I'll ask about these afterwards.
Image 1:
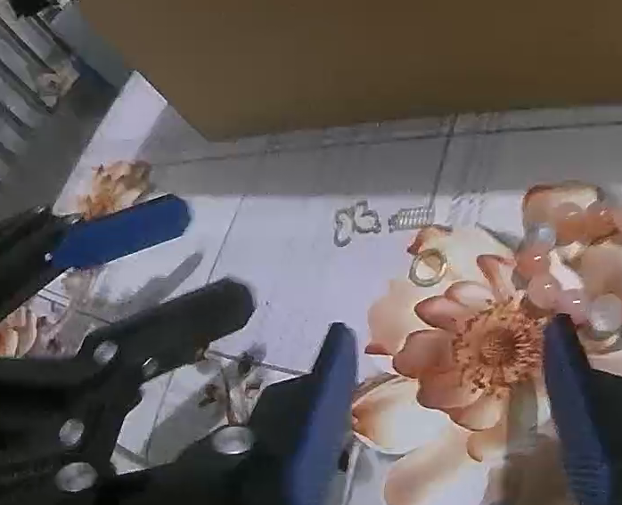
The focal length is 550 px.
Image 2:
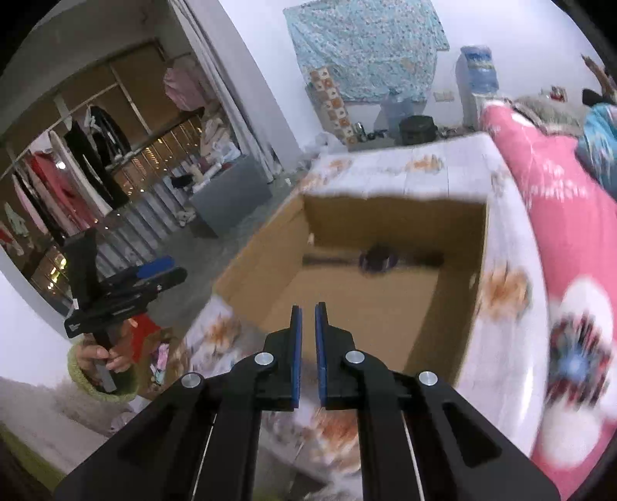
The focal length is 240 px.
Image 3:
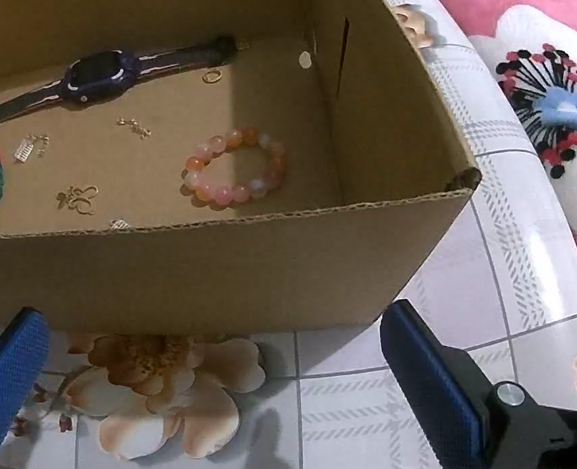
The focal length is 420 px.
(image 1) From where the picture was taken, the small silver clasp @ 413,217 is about 19.1 centimeters away.
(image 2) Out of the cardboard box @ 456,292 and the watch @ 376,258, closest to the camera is the cardboard box.
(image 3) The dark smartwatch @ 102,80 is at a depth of 24.3 centimeters.
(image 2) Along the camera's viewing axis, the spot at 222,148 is 173.7 centimeters out.
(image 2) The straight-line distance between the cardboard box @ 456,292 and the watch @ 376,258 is 13.5 centimeters.
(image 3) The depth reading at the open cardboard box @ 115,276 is 10.8 centimeters.
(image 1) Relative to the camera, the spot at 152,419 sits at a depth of 22.0 centimeters.
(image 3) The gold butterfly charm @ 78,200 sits 21.5 centimeters from the camera.
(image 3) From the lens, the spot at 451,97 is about 23.9 centimeters away.
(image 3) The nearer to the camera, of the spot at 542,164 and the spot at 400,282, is the spot at 400,282.
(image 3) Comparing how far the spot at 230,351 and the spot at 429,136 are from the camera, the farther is the spot at 230,351.
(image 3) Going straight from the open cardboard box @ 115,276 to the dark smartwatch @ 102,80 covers 19.2 centimeters.
